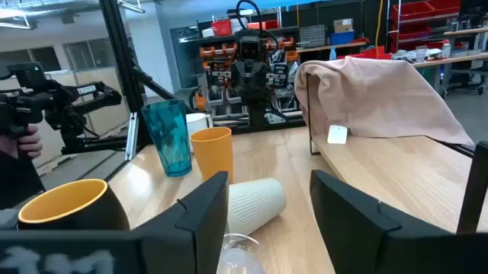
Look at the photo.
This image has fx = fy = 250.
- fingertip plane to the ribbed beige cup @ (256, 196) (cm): 18
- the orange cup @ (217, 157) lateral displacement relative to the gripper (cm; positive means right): -6
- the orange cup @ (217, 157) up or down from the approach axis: down
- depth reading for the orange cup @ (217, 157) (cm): 44
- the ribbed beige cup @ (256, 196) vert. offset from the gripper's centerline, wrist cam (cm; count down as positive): 13
